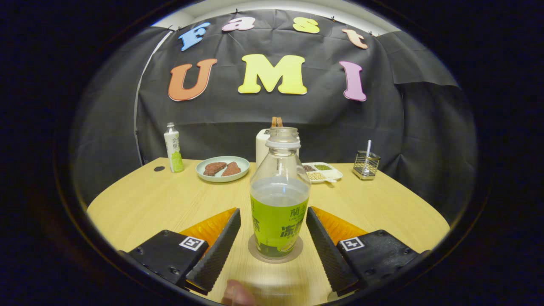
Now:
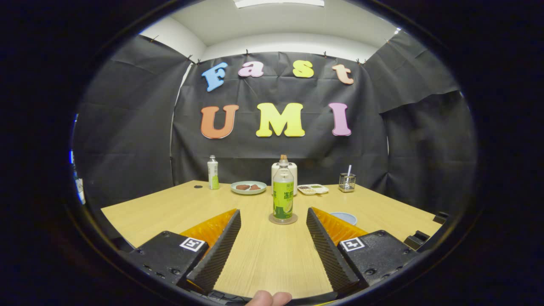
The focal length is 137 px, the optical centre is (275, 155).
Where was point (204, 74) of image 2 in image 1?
[181, 36]
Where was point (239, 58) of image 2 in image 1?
[226, 16]
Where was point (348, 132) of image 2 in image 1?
[363, 98]
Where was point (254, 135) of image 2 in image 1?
[236, 92]
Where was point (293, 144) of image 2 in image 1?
[289, 104]
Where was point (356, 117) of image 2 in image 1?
[371, 82]
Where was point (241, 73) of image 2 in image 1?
[225, 28]
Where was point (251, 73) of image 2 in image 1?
[238, 27]
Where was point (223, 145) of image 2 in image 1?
[194, 108]
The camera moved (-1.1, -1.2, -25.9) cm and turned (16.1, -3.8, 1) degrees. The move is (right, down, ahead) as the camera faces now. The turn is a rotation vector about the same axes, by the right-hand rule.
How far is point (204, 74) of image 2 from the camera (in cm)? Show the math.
In image 1: (181, 36)
Lens distortion: too large to triangulate
Depth by eye ≈ 87.4 cm
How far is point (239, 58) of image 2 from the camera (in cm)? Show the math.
In image 1: (226, 16)
Lens distortion: too large to triangulate
Depth by eye ≈ 92.8 cm
